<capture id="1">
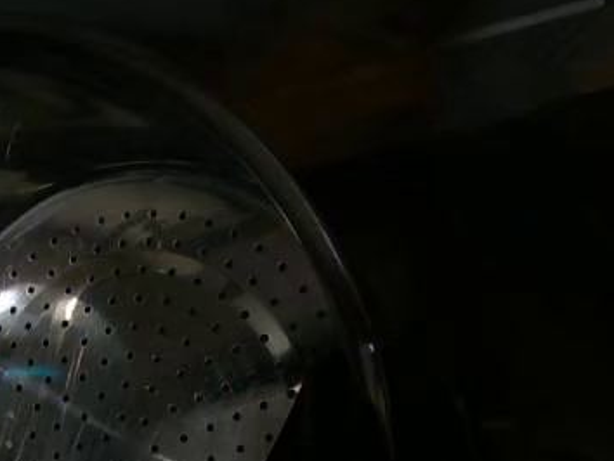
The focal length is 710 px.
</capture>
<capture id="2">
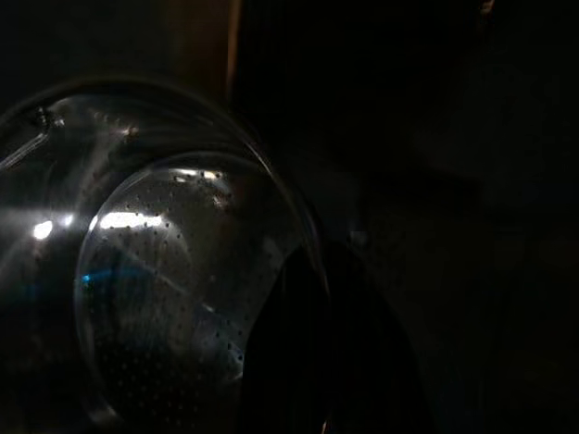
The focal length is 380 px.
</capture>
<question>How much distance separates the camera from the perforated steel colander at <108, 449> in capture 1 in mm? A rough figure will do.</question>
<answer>178</answer>
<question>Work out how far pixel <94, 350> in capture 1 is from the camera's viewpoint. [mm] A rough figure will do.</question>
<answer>182</answer>
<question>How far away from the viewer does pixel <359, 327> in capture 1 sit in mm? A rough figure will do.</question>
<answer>93</answer>
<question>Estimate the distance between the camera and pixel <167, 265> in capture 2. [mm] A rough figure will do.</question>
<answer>160</answer>
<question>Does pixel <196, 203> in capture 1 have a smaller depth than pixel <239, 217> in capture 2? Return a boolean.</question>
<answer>False</answer>
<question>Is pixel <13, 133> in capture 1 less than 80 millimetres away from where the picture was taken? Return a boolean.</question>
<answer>False</answer>
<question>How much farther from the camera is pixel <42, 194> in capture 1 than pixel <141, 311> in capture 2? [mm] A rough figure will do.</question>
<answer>25</answer>
